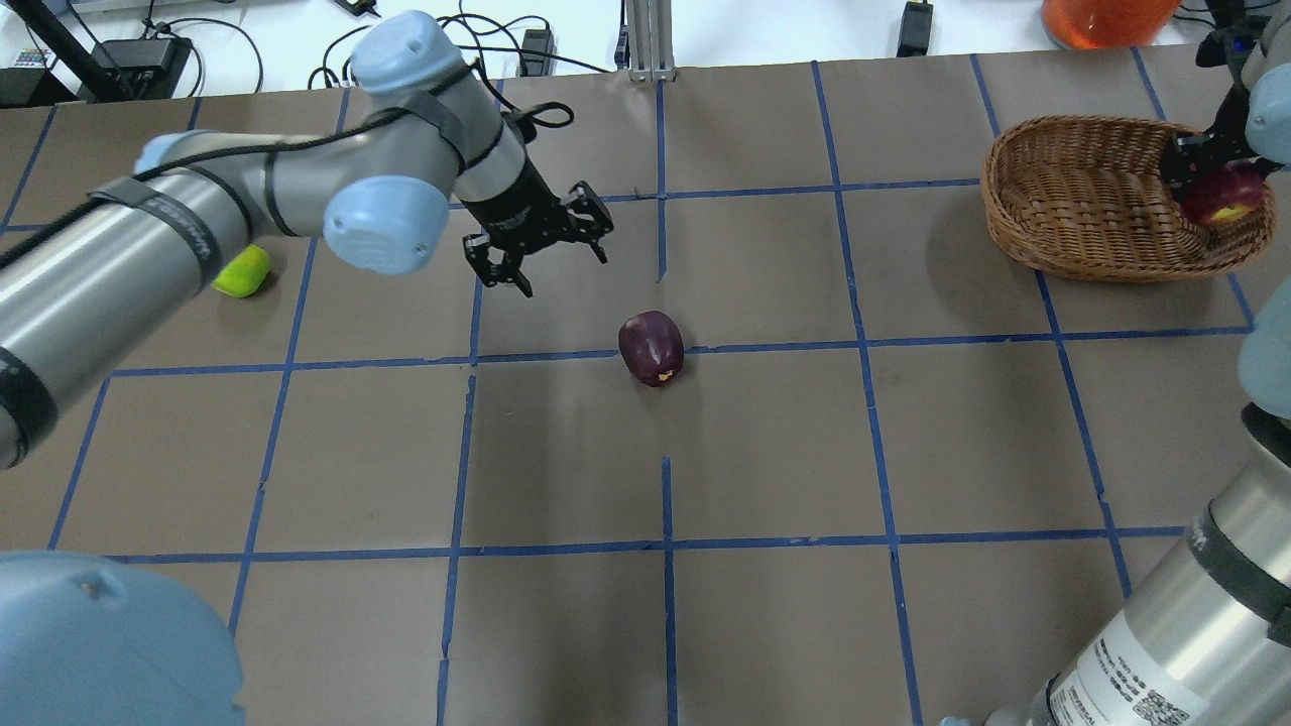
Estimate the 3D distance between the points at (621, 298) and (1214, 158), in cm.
68.4
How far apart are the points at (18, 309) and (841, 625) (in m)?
0.72
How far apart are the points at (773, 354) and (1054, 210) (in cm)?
41.8
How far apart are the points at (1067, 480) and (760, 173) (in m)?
0.54
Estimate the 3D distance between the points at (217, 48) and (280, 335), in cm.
70.9
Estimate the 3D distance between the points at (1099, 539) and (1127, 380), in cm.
19.9
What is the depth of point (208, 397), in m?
0.90
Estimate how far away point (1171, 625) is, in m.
0.38
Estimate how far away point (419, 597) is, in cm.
77.6
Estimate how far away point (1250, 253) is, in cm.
82.5
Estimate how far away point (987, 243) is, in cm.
91.8
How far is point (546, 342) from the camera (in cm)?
89.9
